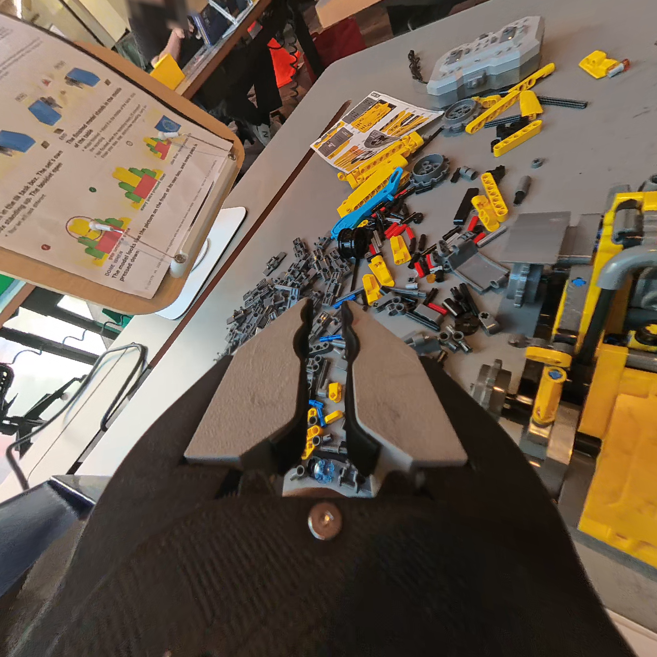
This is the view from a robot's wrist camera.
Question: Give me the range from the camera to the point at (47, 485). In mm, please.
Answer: 262 mm

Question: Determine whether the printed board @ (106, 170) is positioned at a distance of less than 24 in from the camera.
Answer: yes

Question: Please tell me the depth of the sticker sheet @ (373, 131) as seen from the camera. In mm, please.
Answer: 382 mm

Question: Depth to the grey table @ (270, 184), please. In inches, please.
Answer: 18.7 in

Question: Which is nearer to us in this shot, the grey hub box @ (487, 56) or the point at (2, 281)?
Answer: the grey hub box @ (487, 56)

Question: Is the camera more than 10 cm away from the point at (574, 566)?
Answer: no

